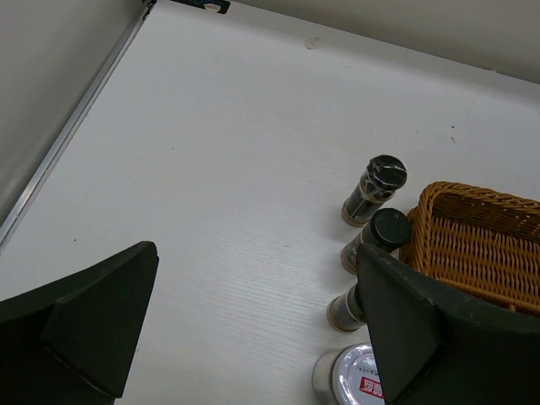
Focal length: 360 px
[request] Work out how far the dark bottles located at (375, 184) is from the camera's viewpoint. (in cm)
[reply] 36.8
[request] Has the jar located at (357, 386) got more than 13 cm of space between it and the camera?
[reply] yep
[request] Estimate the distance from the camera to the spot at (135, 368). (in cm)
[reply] 35.3
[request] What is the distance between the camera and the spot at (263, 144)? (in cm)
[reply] 49.0
